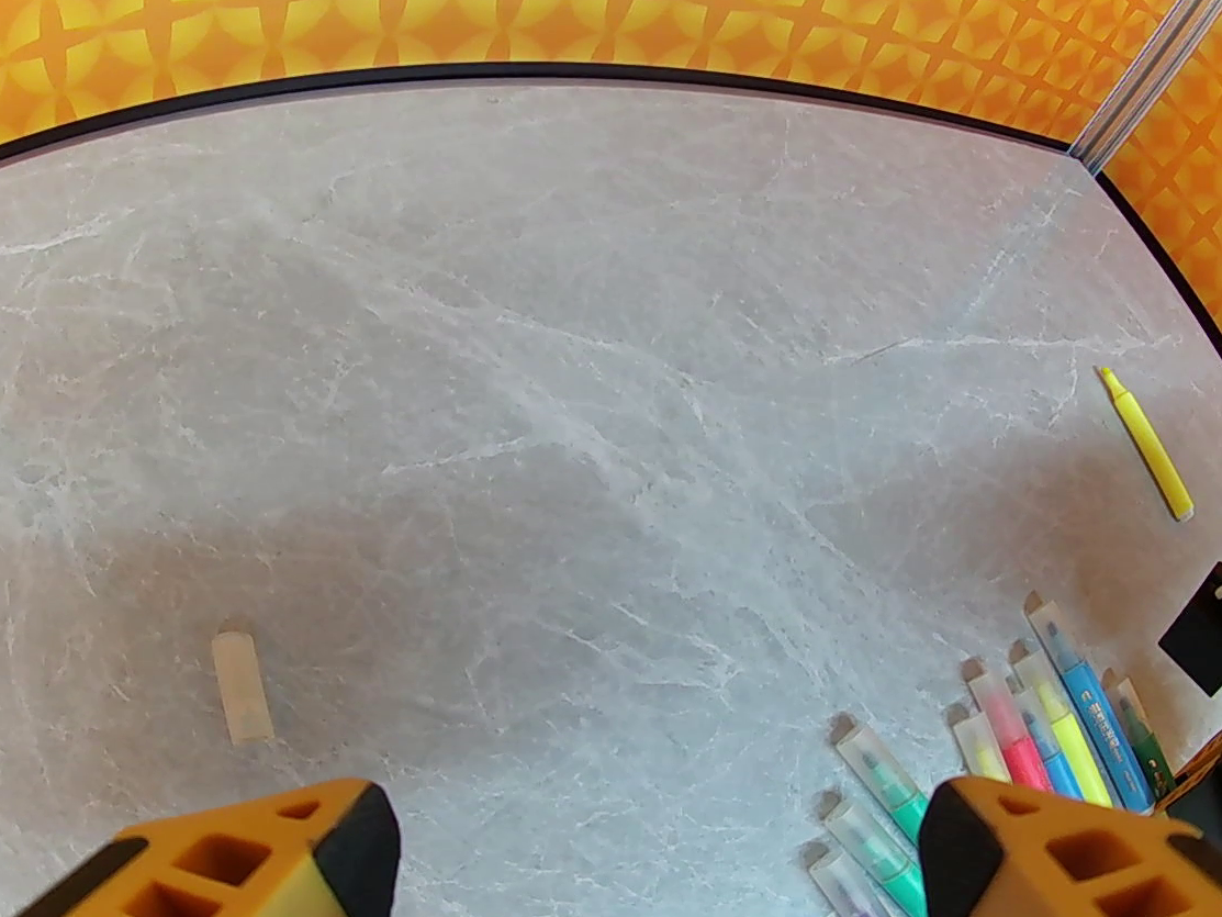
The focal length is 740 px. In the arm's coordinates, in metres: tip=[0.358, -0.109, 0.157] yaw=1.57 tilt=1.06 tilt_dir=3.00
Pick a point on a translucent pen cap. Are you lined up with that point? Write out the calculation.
Translucent pen cap: pixel (837, 875)
Going straight down, the gripper lands at: (495, 831)
Gap right in the picture ≈ 0.122 m
Gap up in the picture ≈ -0.021 m
Picture right, in the arm's axes = (cos(yaw), sin(yaw)) = (cos(1.57), sin(1.57)) = (0.001, 1.000)
Picture up, in the arm's axes = (-sin(yaw), cos(yaw)) = (-1.000, 0.001)
Move = gap right · picture right + gap up · picture up = 0.122 · (0.001, 1.000) + (-0.021) · (-1.000, 0.001) = (0.021, 0.122) m
Target = tip + move = (0.358, -0.109) + (0.021, 0.122) = (0.379, 0.013) m
Length of the move = √(0.021² + 0.122²) = 0.124 m
Lined up (within 0.02 m)? 0.124 ≥ 0.02, so no
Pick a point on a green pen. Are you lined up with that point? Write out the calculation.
Green pen: pixel (851, 825)
Going straight down, the gripper lands at: (495, 831)
Gap right in the picture ≈ 0.127 m
Gap up in the picture ≈ -0.002 m
Picture right, in the arm's axes = (cos(yaw), sin(yaw)) = (cos(1.57), sin(1.57)) = (0.001, 1.000)
Picture up, in the arm's axes = (-sin(yaw), cos(yaw)) = (-1.000, 0.001)
Move = gap right · picture right + gap up · picture up = 0.127 · (0.001, 1.000) + (-0.002) · (-1.000, 0.001) = (0.002, 0.127) m
Target = tip + move = (0.358, -0.109) + (0.002, 0.127) = (0.360, 0.018) m
Length of the move = √(0.002² + 0.127²) = 0.127 m
Lined up (within 0.02 m)? 0.127 ≥ 0.02, so no
